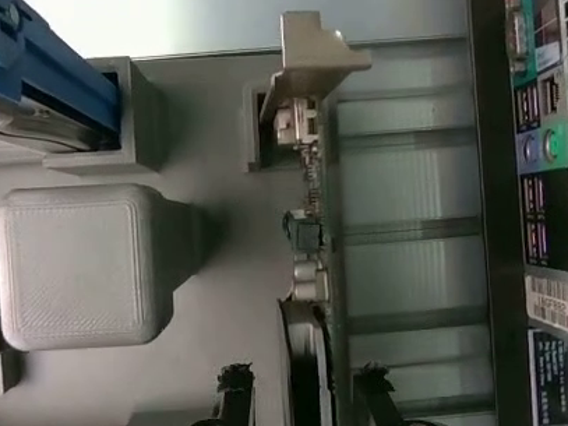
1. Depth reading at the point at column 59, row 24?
roughly 9.4 inches
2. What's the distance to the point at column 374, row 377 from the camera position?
roughly 5.5 inches
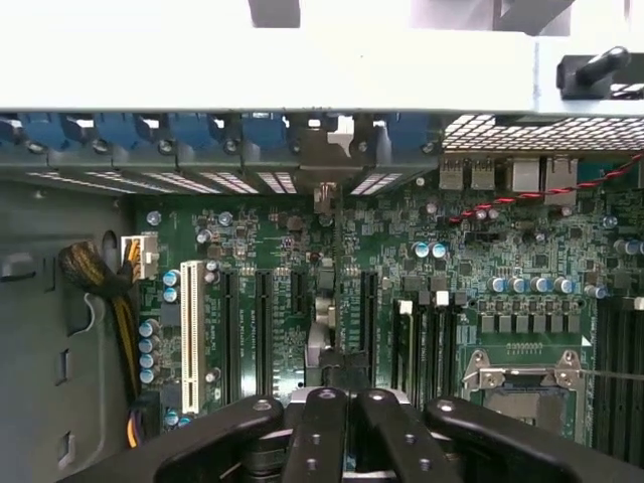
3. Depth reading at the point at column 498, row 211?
roughly 9.1 inches
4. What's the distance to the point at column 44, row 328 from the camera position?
roughly 6.4 inches
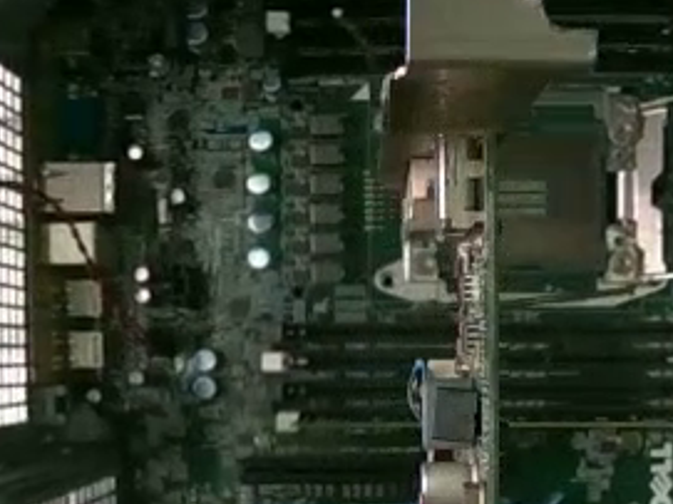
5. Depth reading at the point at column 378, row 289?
roughly 13.8 inches
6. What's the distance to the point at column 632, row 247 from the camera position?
roughly 13.3 inches
